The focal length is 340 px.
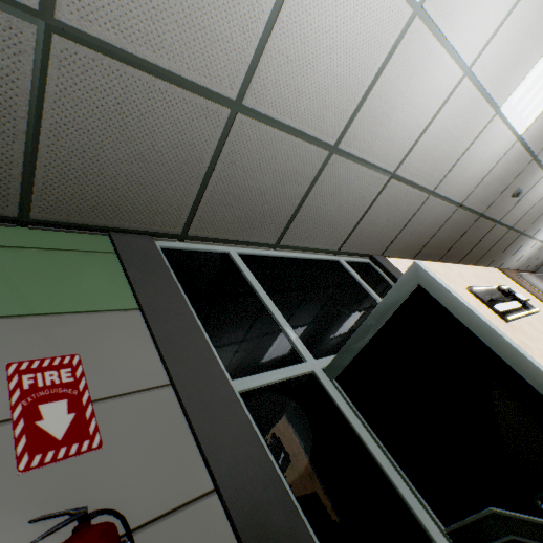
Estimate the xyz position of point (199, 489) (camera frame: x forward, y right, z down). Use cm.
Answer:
(126, -28, 85)

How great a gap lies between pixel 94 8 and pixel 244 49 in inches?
30.0

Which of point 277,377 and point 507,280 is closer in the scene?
point 277,377

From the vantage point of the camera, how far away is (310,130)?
100 inches

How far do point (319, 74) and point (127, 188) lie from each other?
145 cm

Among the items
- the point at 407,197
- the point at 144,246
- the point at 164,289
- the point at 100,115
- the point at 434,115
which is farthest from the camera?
the point at 407,197

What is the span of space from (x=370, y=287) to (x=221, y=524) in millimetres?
3024

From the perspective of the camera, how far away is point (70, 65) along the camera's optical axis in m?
1.55

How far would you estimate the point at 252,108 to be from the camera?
7.17ft

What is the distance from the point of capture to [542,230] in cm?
846

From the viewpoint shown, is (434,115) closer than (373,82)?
No

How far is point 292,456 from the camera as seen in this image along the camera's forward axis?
63.7 inches

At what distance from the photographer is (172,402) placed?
1.50 meters

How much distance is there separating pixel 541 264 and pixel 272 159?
1317 centimetres

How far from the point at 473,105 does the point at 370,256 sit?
1.91m

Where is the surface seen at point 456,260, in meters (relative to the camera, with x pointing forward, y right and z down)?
(6.54, 3.53, -0.20)

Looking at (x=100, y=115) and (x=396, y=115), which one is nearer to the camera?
(x=100, y=115)

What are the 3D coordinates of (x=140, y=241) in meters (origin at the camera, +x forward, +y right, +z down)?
(2.30, -0.90, -0.20)

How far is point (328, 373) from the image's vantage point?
87.4 inches

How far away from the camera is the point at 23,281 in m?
1.62

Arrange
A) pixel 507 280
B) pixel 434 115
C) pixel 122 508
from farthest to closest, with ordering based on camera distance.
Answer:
pixel 507 280, pixel 434 115, pixel 122 508

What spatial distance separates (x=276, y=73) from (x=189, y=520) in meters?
2.33

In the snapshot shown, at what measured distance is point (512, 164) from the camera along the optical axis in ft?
15.9
